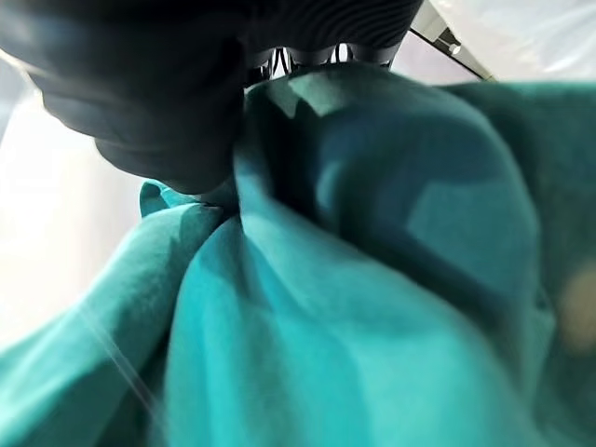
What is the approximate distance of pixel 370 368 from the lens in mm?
53

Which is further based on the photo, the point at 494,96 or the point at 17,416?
the point at 494,96

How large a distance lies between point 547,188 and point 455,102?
0.037m

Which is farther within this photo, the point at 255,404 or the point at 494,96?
the point at 494,96

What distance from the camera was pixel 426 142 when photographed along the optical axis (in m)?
0.065

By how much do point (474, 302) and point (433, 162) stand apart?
31 mm

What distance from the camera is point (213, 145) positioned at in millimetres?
69

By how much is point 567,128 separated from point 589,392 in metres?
0.070

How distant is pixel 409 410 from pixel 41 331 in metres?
0.074

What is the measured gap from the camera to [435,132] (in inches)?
2.52

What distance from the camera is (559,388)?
81 millimetres

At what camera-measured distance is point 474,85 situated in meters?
0.082

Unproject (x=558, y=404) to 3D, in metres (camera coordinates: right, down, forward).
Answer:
(0.073, 0.044, 0.077)

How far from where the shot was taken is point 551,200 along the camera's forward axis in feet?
0.249

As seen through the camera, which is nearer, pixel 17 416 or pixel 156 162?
pixel 17 416

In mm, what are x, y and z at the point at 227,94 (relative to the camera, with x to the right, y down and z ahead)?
(-12, -30, 61)

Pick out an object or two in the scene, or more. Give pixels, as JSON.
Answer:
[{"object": "teal cloth", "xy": [372, 299]}]

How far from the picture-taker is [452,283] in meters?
0.063
